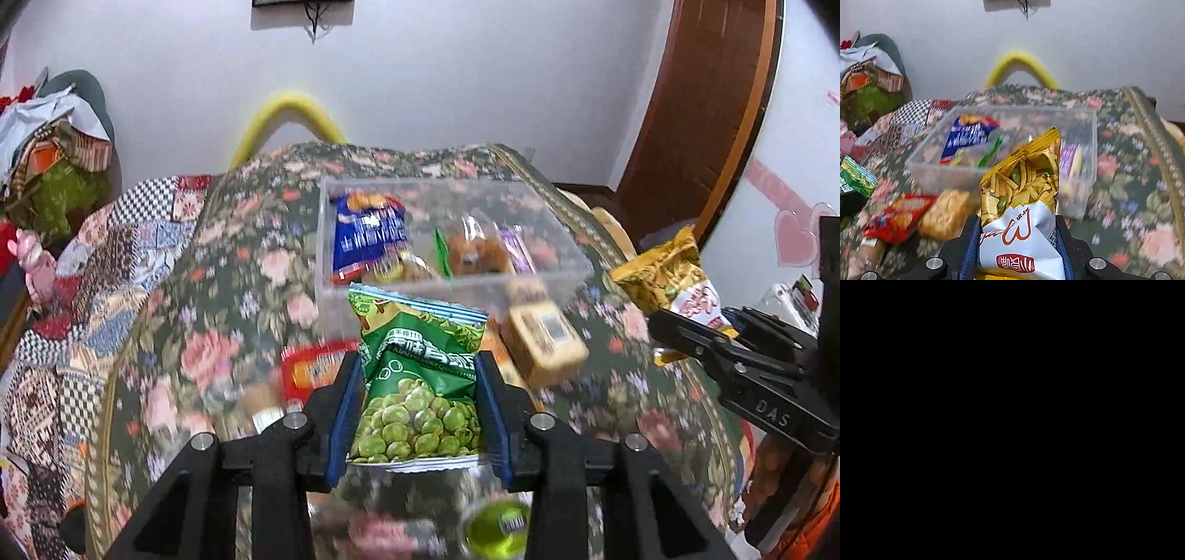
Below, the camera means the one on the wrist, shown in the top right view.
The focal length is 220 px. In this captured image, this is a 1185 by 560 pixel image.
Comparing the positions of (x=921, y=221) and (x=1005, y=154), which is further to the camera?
(x=1005, y=154)

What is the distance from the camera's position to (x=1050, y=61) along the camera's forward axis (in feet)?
4.548

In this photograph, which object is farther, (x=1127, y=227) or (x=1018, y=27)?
(x=1018, y=27)

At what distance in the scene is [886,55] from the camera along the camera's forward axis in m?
1.359

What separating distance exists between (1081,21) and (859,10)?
176.1 centimetres

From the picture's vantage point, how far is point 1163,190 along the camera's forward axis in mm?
255

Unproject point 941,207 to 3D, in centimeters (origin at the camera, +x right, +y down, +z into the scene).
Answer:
(-9.2, 8.6, 27.0)

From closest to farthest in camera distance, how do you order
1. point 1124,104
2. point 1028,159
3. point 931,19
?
point 1028,159
point 1124,104
point 931,19

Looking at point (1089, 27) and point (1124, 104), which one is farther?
point (1089, 27)

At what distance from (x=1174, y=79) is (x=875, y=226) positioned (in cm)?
172.8

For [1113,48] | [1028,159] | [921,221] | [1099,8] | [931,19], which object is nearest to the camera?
[1028,159]

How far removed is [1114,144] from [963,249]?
0.367m

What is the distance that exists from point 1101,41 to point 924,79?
1307 mm

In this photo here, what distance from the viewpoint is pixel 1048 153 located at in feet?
0.346

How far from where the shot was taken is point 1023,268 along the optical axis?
0.076 metres

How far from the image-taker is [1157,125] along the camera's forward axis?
409 millimetres

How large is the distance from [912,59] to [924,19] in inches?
13.37

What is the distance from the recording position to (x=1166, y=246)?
187mm

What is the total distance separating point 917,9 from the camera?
130.7 cm

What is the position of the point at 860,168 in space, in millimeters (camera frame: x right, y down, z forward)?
(-134, 21, 162)

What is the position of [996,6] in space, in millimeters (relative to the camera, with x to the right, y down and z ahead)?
(-102, -864, 1241)

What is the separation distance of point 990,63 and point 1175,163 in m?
1.369

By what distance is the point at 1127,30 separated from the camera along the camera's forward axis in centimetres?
114.4
